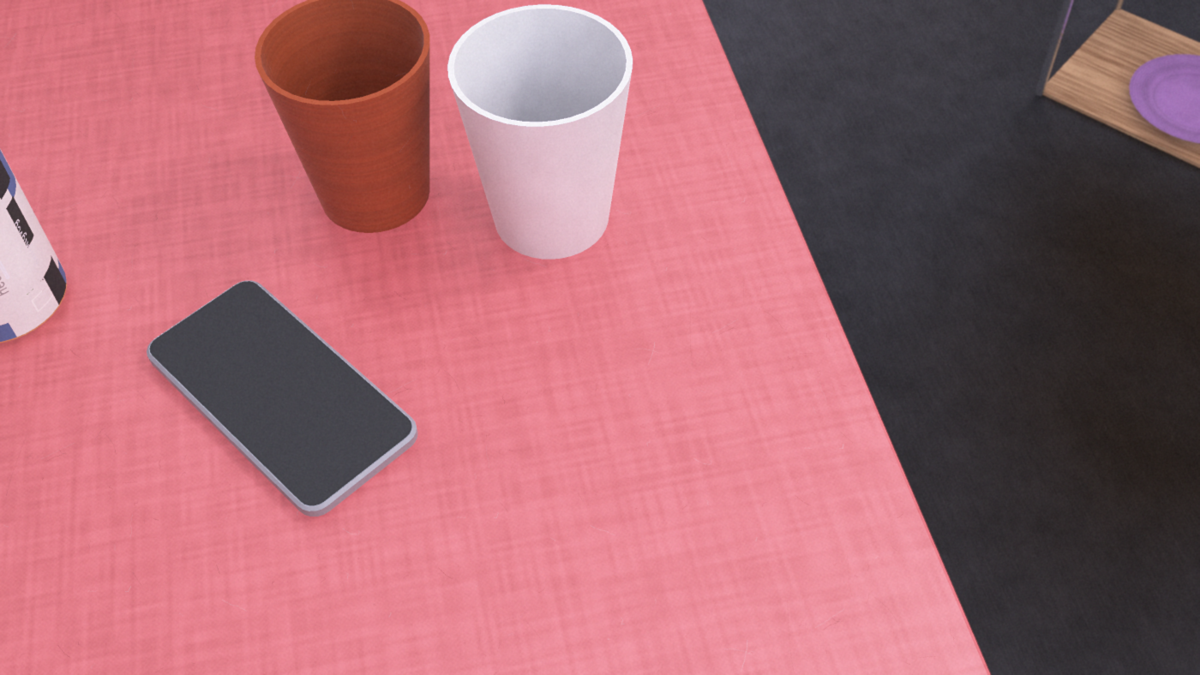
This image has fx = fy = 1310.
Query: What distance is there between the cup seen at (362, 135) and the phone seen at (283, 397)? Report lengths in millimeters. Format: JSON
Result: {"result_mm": 136}
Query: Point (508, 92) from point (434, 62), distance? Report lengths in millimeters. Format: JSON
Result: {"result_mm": 133}
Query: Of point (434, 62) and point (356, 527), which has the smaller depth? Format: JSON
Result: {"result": "point (356, 527)"}
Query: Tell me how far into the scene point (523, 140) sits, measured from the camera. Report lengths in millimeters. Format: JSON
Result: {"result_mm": 623}
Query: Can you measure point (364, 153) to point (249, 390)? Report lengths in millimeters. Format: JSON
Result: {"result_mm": 132}
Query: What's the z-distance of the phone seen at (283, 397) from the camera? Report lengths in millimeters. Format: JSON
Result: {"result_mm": 645}
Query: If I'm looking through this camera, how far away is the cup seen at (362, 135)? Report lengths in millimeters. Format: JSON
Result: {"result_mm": 654}
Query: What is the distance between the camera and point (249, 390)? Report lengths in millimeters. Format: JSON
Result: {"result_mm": 648}
